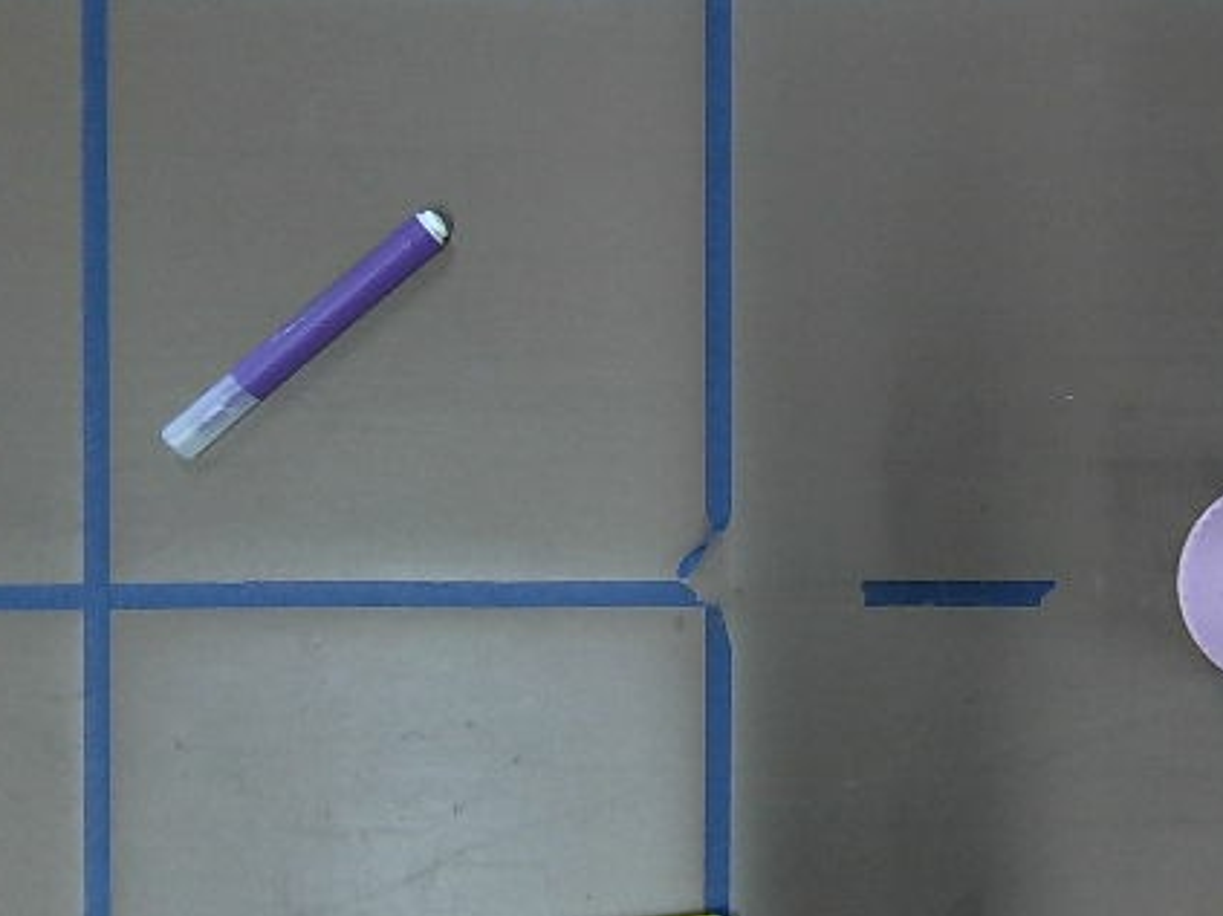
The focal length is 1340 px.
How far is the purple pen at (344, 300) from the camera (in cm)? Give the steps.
True size ≈ 13.7 cm
Edge pixels: (172, 446), (446, 215)
Size in pixels = √((446 − 172)² + (446 − 215)²) = 358 px
Distance from the camera = focal length × true size / size in pixels = 1340 × 13.7 / 358 = 51.3 cm
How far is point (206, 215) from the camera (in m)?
0.515
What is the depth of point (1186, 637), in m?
0.518
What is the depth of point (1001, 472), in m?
0.517
